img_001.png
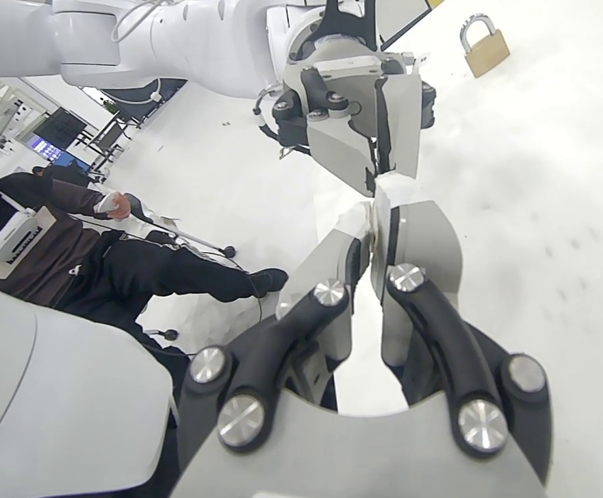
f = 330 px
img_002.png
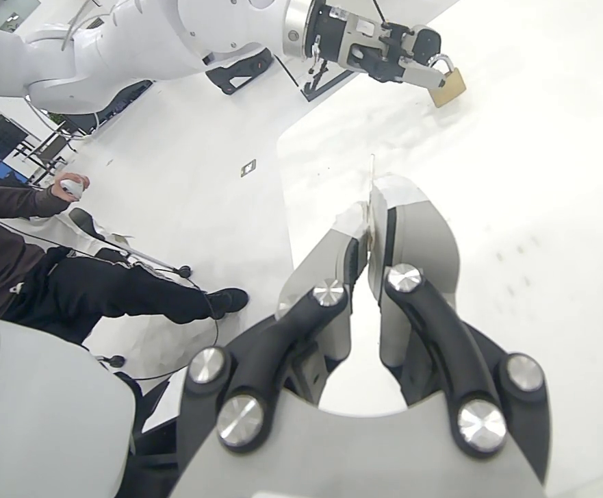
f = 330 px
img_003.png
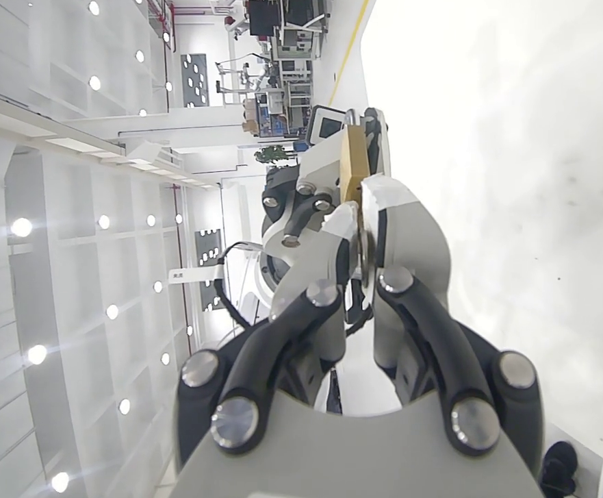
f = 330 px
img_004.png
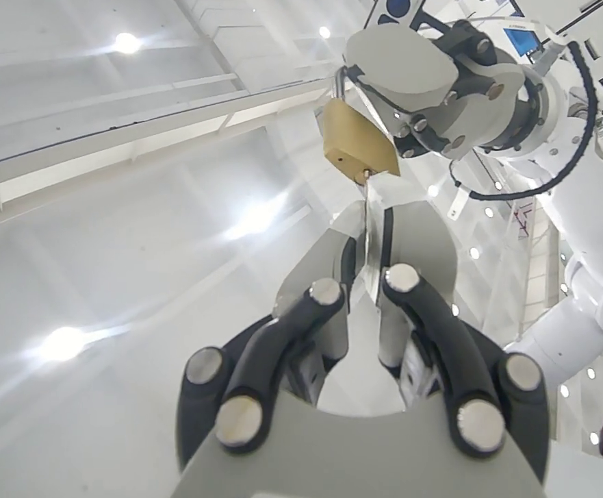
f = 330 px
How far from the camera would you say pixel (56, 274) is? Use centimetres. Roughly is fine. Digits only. 307
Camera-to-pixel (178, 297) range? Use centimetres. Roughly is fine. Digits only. 353
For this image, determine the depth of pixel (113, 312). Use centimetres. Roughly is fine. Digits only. 324
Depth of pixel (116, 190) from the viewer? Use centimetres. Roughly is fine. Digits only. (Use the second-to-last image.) 502
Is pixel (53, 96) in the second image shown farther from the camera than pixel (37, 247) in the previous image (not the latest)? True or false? false
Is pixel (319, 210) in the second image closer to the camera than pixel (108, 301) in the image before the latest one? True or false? true
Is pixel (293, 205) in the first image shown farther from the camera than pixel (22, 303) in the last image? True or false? false
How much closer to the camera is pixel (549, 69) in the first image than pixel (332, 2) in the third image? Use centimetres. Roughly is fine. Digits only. 358
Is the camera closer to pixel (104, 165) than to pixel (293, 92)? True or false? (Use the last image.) true
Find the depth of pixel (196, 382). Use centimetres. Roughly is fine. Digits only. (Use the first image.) 8
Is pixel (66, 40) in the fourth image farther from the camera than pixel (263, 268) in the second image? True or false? true
